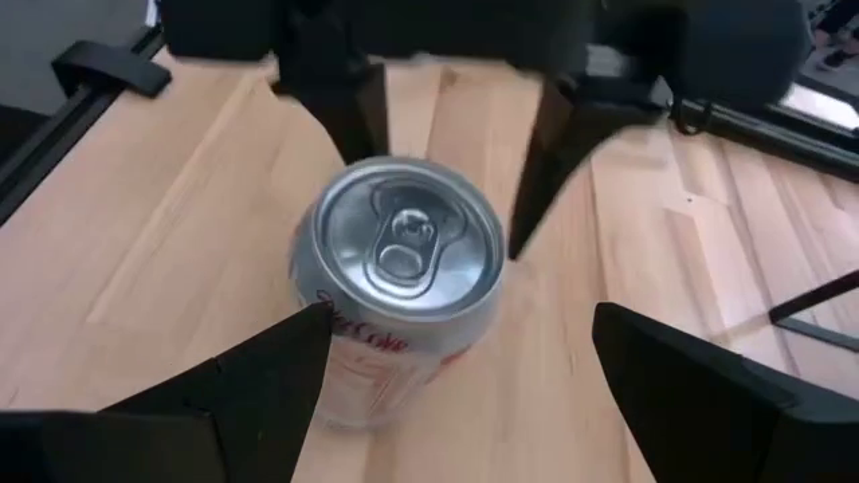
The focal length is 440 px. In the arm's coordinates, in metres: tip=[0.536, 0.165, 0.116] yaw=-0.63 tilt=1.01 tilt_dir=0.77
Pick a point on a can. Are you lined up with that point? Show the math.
Can: at (397, 255)
Spot straight below the gripper: (458, 332)
Offset right in the image ≈ -0.019 m
Offset up in the image ≈ 0.017 m
Image right, in the arm's axes = (cos(yaw), sin(yaw)) = (cos(-0.63), sin(-0.63)) = (0.808, -0.589)
Image up, in the arm's axes = (-sin(yaw), cos(yaw)) = (0.589, 0.808)
Move = offset right × image right + offset up × image up = -0.019 × (0.808, -0.589) + 0.017 × (0.589, 0.808) = (-0.005, 0.025) m
Goal = tip + move = (0.536, 0.165) + (-0.005, 0.025) = (0.531, 0.190) m
Length of the move = √((-0.005)² + 0.025²) = 0.025 m
Lined up (within 0.02 m)? 0.025 ≥ 0.02, so no
